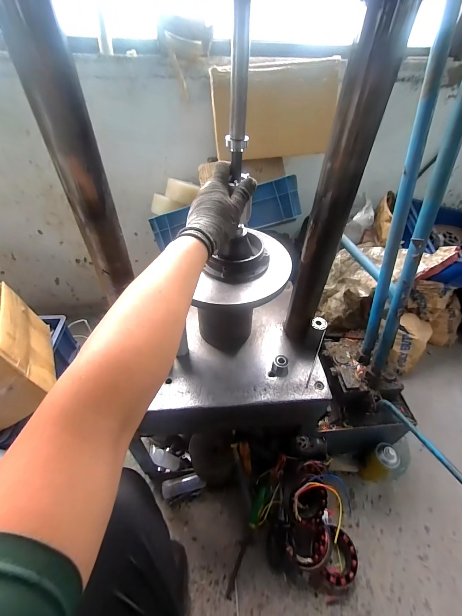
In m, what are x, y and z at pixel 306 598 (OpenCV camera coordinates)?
(0.182, 0.702, 0.693)

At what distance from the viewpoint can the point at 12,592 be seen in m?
0.159

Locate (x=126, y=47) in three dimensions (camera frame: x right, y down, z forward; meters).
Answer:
(-0.295, -0.739, 0.763)

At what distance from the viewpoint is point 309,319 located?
0.638 m

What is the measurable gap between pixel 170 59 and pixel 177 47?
3.2 centimetres

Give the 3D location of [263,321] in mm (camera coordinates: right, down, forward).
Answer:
(85, 35, 723)

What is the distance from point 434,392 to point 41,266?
1.655 meters

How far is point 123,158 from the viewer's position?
0.915m

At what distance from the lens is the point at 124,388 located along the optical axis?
9.50 inches

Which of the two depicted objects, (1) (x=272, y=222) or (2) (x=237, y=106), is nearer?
(2) (x=237, y=106)

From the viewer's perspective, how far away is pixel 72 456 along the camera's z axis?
203mm

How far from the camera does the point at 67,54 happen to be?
313mm

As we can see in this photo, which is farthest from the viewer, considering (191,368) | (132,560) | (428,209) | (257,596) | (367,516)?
(367,516)

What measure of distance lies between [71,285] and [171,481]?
0.909 meters

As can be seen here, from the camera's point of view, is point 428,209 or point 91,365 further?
point 428,209

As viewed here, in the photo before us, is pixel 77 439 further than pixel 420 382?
No

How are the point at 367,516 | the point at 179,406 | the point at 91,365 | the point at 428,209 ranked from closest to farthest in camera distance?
the point at 91,365
the point at 428,209
the point at 179,406
the point at 367,516

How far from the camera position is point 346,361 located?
74.2 cm

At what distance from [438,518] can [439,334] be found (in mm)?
698

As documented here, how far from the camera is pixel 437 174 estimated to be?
1.404 feet

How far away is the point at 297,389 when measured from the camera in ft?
1.951

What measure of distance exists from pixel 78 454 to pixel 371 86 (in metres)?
0.495

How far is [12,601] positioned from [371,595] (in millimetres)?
896
